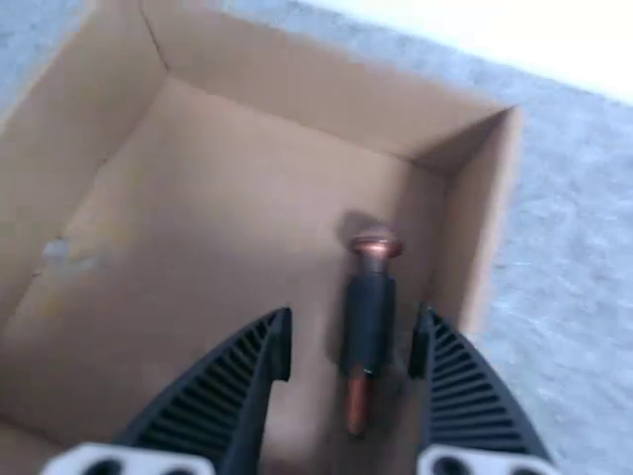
Relative to the camera, is the spot at (502, 248) nearer than the spot at (396, 422)? Answer yes or no.
No
From where this photo was taken, how far away is the cardboard box seen at (248, 89)?
0.192 meters
Depth-wise, the spot at (443, 361) or the spot at (16, 79): which comes first?
The spot at (443, 361)
